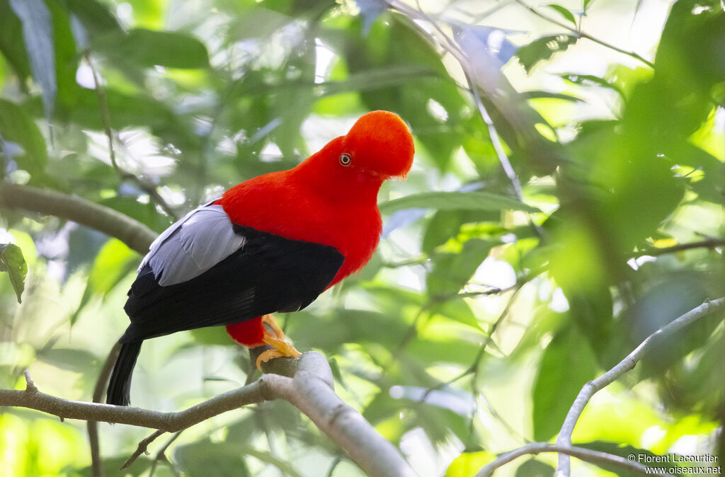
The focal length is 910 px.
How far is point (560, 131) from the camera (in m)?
0.839
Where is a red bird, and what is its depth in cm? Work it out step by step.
Pixel: (265, 245)
Edges: (109, 385), (411, 139)
Span in pixels = sqrt((411 - 109)^2 + (385 - 139)^2) = 390 px
Real span ≈ 28.3 cm
Distance from the camera = focal length * real span / span in pixels = 910 * 28.3 / 390 = 66.0 cm
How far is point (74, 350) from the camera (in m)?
0.978
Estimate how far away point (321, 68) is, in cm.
92.3
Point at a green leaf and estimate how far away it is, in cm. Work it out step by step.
Pixel: (456, 202)
Edges: (381, 204), (540, 211)
Span in pixels = sqrt((540 - 381)^2 + (211 - 204)^2) = 159 px
Real span ≈ 13.2 cm
Distance from the camera = focal length * real span / span in pixels = 910 * 13.2 / 159 = 75.5 cm
